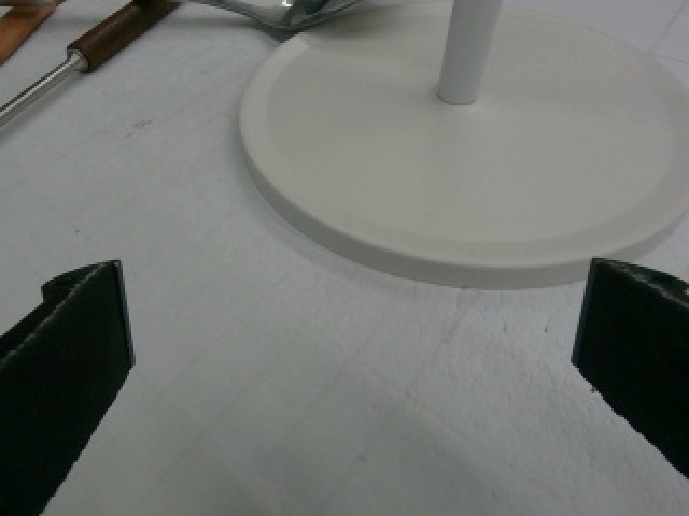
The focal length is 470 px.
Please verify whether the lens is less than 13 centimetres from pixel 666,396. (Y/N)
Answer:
Y
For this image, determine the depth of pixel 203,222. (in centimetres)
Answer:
Roughly 18.8 centimetres.
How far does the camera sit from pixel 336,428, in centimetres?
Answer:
Its depth is about 13.6 centimetres.
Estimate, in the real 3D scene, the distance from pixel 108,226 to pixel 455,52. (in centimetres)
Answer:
My estimate is 16.6 centimetres.
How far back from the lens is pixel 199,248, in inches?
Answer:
Somewhere near 7.1 inches.
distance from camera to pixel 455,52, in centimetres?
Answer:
Looks like 20.7 centimetres.
